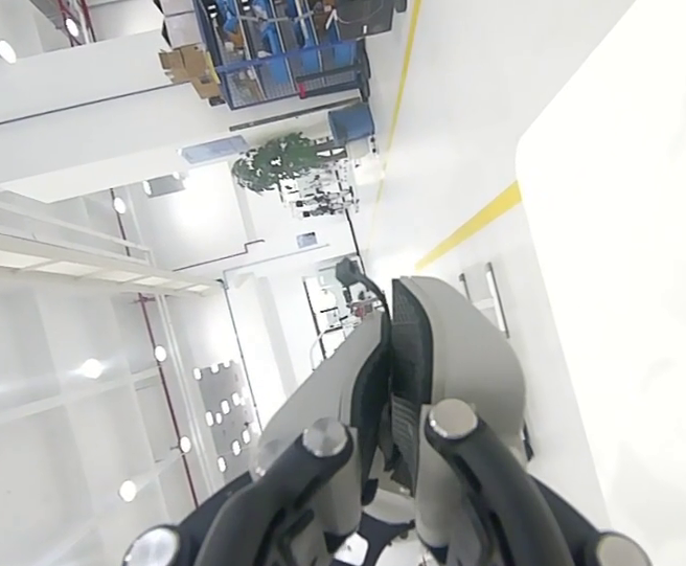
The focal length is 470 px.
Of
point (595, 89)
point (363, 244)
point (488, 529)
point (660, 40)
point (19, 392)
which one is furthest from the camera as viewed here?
point (363, 244)

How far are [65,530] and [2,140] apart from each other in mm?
4039

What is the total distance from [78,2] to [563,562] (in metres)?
8.76

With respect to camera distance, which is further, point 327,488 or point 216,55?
point 216,55

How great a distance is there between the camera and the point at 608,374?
47.9 centimetres

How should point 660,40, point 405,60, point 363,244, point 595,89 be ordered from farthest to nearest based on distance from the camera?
1. point 363,244
2. point 405,60
3. point 595,89
4. point 660,40

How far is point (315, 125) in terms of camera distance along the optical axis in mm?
5421

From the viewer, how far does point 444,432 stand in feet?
0.27

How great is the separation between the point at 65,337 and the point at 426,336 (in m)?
7.09

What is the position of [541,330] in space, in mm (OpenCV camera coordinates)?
(1014, 243, 2258)

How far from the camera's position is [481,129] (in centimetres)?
238.6

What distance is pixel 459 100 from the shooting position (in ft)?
8.55

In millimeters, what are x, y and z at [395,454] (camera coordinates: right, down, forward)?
(14, 43, 113)

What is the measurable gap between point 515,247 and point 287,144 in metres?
3.81

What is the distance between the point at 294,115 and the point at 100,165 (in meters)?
1.96

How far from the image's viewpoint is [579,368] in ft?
1.77

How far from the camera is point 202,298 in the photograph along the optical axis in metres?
7.87

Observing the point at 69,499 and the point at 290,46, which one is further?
the point at 69,499

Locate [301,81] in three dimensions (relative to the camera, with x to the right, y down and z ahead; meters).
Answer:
(-0.362, -1.943, 4.691)

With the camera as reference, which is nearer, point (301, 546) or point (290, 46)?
point (301, 546)

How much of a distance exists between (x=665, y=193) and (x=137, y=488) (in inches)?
289.67

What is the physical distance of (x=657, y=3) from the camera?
0.31 meters

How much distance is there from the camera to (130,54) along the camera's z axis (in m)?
4.81
